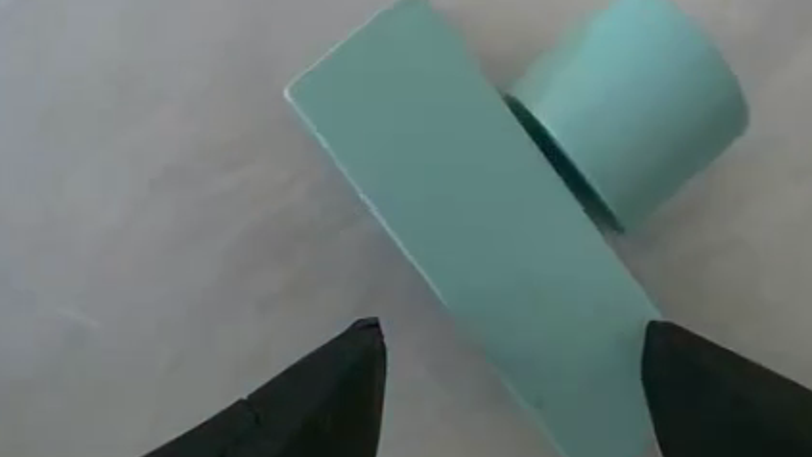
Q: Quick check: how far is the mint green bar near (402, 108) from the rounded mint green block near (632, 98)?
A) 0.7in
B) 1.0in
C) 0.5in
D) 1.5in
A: D) 1.5in
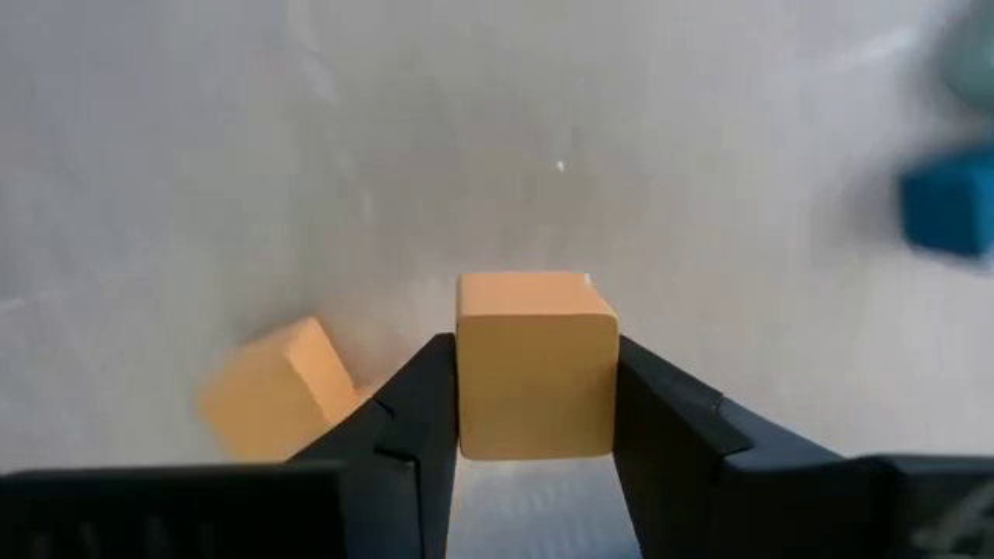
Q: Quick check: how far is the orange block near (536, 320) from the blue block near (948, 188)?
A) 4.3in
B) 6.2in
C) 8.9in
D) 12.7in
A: B) 6.2in
